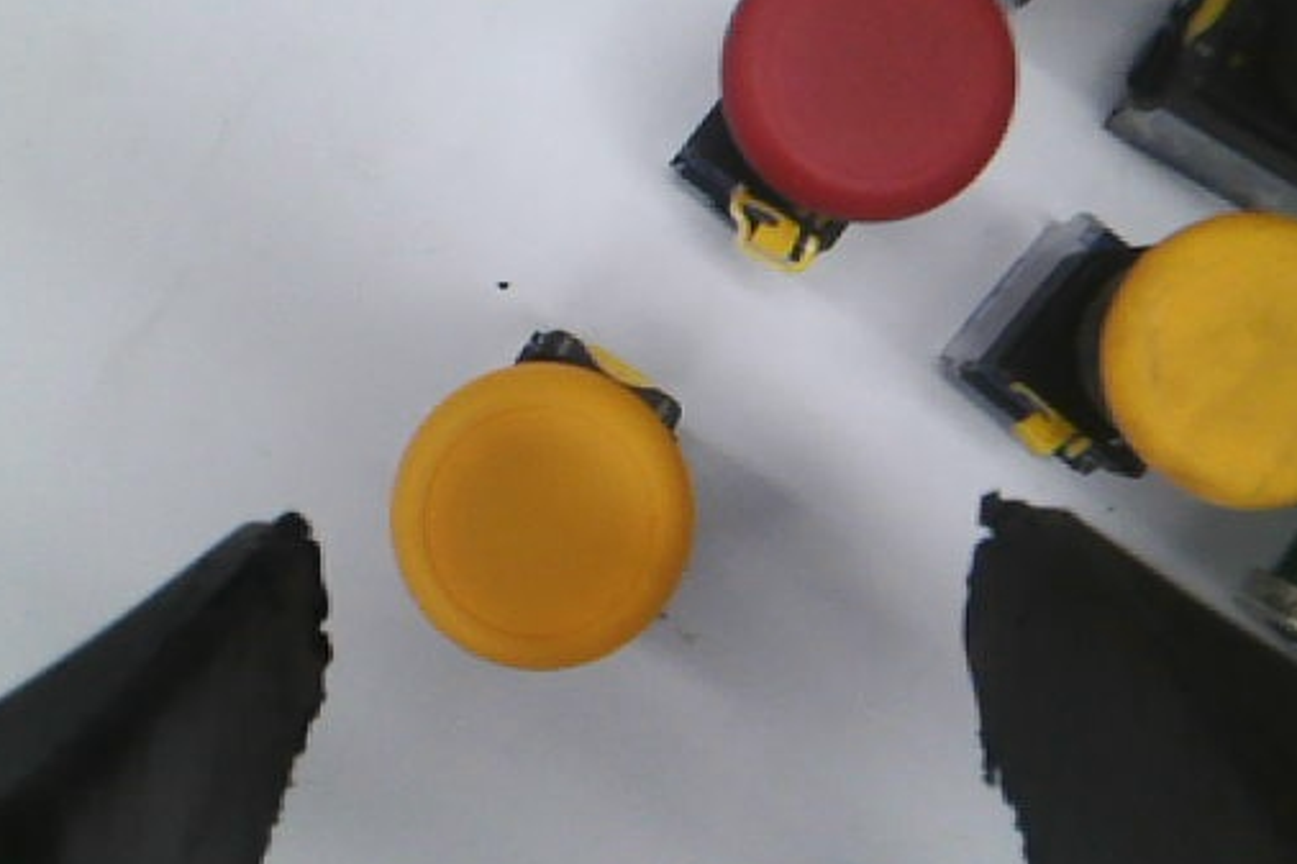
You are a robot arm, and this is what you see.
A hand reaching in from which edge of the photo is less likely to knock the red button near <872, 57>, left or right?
left
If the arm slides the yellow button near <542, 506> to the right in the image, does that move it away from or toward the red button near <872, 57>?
toward
